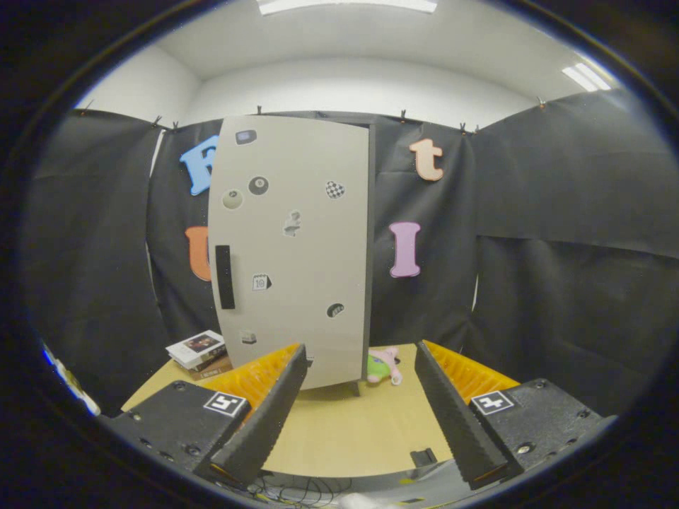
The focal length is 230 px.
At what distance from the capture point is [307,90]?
108.1 cm

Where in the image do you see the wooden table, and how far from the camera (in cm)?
[348,425], 50.9 cm

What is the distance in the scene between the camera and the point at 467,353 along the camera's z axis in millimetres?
1098

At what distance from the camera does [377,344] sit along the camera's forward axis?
3.811 feet

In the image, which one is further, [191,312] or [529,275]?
[191,312]

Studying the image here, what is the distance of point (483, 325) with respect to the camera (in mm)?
1028

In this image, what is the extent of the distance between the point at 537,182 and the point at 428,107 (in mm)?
894

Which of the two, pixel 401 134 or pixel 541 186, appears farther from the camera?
pixel 401 134

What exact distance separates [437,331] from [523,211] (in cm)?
88.4

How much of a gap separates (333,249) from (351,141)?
0.317 metres

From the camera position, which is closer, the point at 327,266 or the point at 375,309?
the point at 327,266

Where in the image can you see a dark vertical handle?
(224,277)

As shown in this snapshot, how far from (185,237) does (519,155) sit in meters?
1.799

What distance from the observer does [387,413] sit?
557 millimetres

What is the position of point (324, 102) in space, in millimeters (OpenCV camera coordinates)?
(-114, -1072, 1089)

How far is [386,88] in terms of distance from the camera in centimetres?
108.0

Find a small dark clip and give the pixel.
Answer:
(422, 458)

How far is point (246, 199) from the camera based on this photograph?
0.456 m

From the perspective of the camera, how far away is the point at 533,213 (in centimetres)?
72.5

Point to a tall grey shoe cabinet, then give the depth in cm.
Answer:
[292, 247], 50.2 cm

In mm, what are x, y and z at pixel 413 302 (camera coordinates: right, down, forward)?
(391, 292, 1147)
